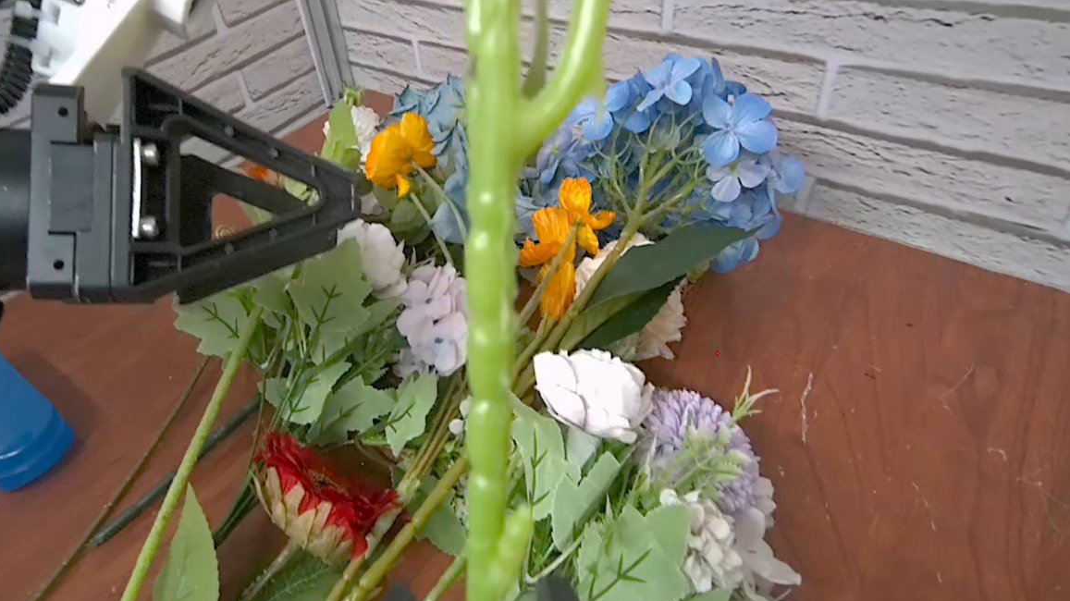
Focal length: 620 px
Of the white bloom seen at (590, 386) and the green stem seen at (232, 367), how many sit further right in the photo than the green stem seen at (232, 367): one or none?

One

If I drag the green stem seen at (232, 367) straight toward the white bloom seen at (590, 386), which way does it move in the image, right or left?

Right

